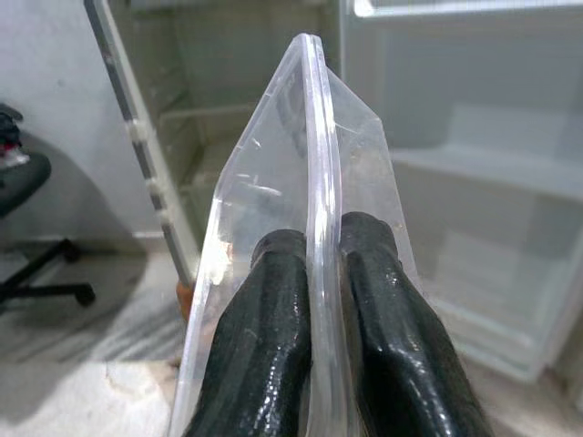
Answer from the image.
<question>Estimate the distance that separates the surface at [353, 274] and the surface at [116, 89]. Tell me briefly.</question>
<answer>Measured in 3D, the distance from the surface at [353, 274] to the surface at [116, 89] is 65.9 cm.</answer>
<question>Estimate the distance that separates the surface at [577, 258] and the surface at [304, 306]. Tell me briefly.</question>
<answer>Measured in 3D, the distance from the surface at [577, 258] to the surface at [304, 306] is 52.6 cm.</answer>
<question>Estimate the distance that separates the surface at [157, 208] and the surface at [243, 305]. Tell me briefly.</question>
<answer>Measured in 3D, the distance from the surface at [157, 208] to the surface at [243, 305] is 72.5 cm.</answer>
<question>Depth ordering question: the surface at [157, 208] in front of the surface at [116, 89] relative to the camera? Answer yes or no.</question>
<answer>No</answer>
